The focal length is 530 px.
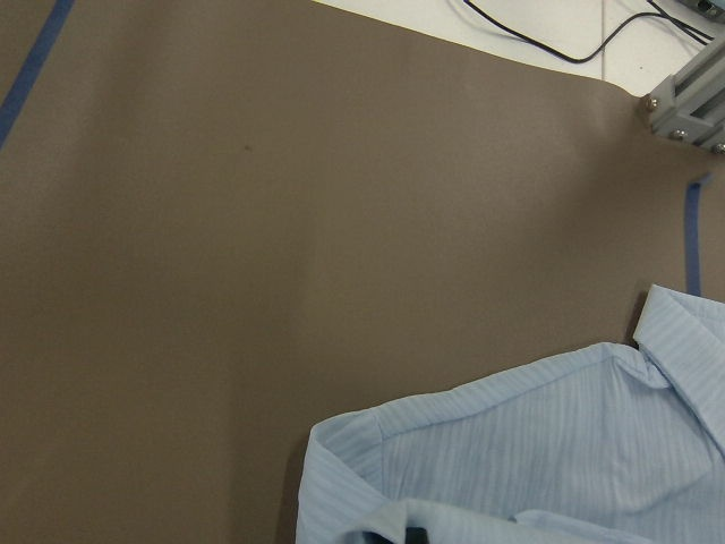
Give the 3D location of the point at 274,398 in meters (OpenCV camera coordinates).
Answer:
(-0.042, 0.058, 0.249)

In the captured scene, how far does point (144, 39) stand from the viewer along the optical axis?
0.981 ft

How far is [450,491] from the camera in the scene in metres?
0.250

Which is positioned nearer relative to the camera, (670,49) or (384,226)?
(384,226)

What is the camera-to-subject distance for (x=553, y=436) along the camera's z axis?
0.269 metres

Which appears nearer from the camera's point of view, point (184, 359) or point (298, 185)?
point (184, 359)

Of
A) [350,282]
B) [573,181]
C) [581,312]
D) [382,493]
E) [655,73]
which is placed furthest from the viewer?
[655,73]

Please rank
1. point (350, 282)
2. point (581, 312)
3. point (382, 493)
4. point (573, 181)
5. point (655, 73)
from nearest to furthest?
point (382, 493)
point (350, 282)
point (581, 312)
point (573, 181)
point (655, 73)

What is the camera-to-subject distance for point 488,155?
32.0 cm

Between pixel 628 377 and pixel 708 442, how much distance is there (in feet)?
0.182

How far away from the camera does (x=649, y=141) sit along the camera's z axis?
0.349 metres

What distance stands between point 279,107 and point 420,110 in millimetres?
86

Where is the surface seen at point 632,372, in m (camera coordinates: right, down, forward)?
(0.147, 0.053, 0.287)

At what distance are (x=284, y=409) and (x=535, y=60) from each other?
1.371 ft

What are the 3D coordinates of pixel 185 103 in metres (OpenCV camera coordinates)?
(-0.098, -0.095, 0.290)

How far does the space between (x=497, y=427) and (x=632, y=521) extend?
0.082 m

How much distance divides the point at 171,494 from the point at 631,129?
1.135ft

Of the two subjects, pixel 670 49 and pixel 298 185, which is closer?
pixel 298 185

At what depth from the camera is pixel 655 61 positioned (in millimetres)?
530

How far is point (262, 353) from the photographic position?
0.255 meters

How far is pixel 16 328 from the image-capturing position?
0.236 meters

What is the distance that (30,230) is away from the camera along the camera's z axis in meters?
0.252

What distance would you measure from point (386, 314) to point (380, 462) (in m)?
0.073
